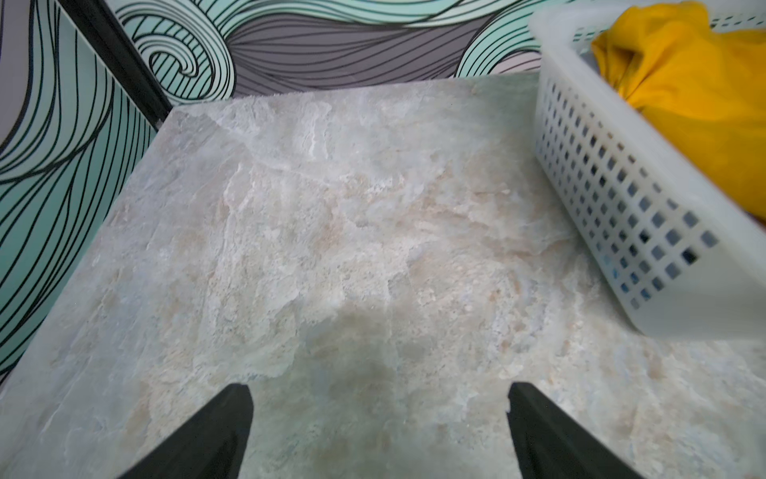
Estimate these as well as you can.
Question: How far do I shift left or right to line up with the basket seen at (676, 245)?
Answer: right by 0.140 m

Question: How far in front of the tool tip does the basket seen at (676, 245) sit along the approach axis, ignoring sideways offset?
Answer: 0.049 m

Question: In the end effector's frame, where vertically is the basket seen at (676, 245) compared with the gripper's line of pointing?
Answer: up by 0.030 m

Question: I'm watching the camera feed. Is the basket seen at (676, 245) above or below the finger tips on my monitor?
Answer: above

